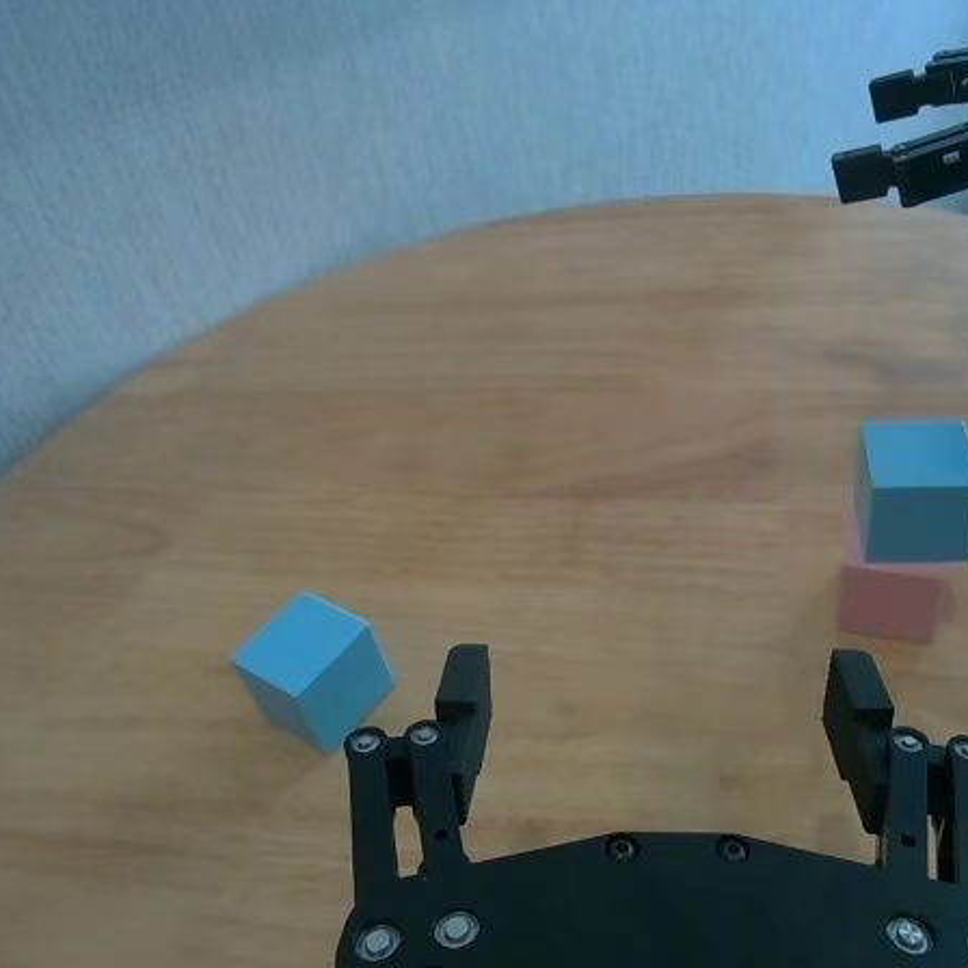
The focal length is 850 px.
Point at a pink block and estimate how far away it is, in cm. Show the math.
Position in the image: (882, 601)
Edges: (839, 595), (942, 610)
Apparent size = √((942 − 839)² + (610 − 595)²) = 104 px
Physical size ≈ 3.0 cm
Depth = focal length × physical size ÷ apparent size = 850 × 3.0 ÷ 104 = 24.5 cm
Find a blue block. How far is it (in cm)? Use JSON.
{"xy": [316, 670], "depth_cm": 24.0}
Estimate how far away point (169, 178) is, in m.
0.45
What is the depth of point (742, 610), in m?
0.28
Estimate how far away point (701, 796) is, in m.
0.23
